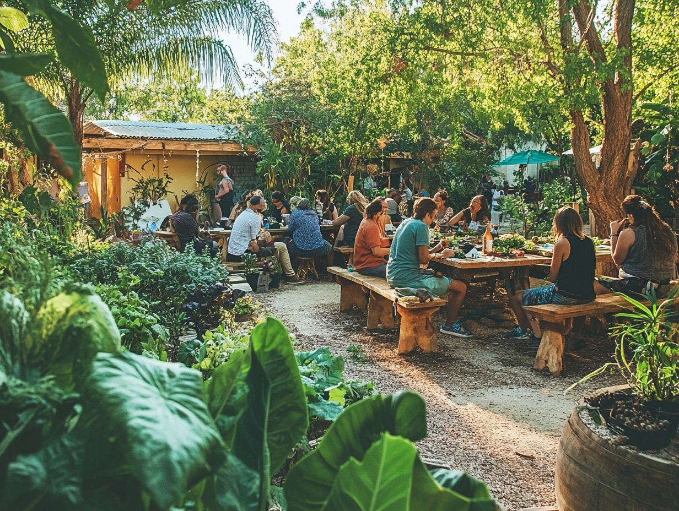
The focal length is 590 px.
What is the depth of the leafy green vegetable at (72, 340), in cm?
100.9
